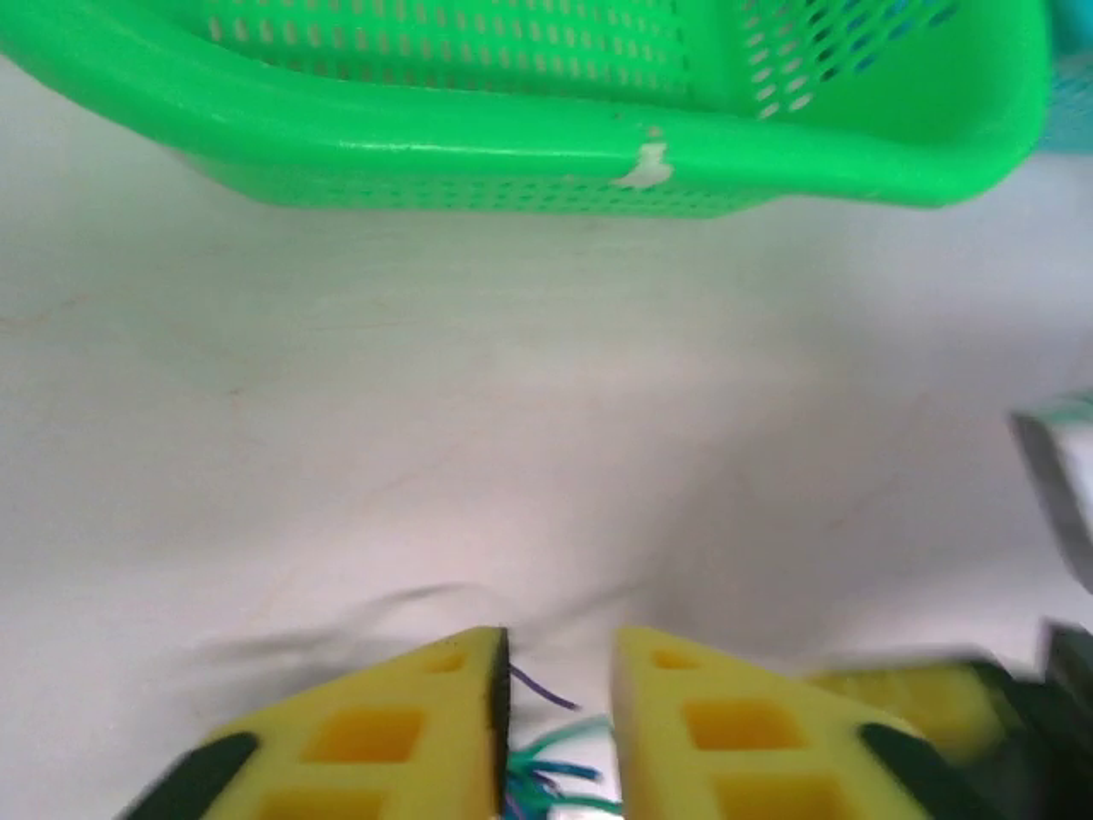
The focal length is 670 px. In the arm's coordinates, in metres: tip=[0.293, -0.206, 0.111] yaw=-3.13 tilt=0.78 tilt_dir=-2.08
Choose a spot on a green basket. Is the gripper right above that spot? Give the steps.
Green basket: pixel (567, 106)
Where the gripper would land: (395, 608)
Gap right in the picture ≈ 0.004 m
Gap up in the picture ≈ 0.089 m
Picture right, in the arm's axes = (cos(yaw), sin(yaw)) = (cos(-3.13), sin(-3.13)) = (-1.000, -0.012)
Picture up, in the arm's axes = (-sin(yaw), cos(yaw)) = (0.012, -1.000)
Move = gap right * picture right + gap up * picture up = 0.004 * (-1.000, -0.012) + 0.089 * (0.012, -1.000) = (-0.003, -0.089) m
New position = tip + move = (0.293, -0.206) + (-0.003, -0.089) = (0.290, -0.295) m
Distance to move = sqrt((-0.003)^2 + (-0.089)^2) = 0.089 m
Lined up (within 0.02 m)? 0.089 >= 0.02, so no
